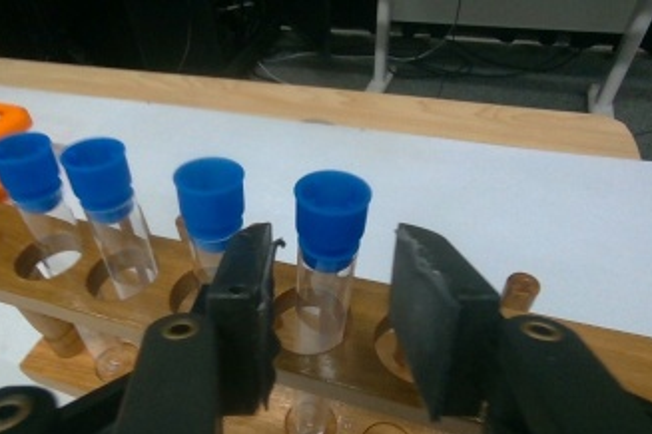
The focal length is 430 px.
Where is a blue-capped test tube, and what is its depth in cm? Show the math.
Position in the image: (92, 158)
Edge pixels: (87, 141), (146, 284)
Size in the image = √((146 - 87)² + (284 - 141)²) = 155 px
Physical size ≈ 4.4 cm
Depth = focal length · physical size / size in the image = 430 · 4.4 / 155 = 12.2 cm
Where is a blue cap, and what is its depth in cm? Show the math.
Position in the image: (333, 194)
Edge pixels: (331, 172), (331, 271)
Size in the image = 271 - 172 = 99 px
Physical size ≈ 2.2 cm
Depth = focal length · physical size / size in the image = 430 · 2.2 / 99 = 9.6 cm
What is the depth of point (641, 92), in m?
1.505
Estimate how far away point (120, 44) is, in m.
1.474
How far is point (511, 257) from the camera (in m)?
0.234
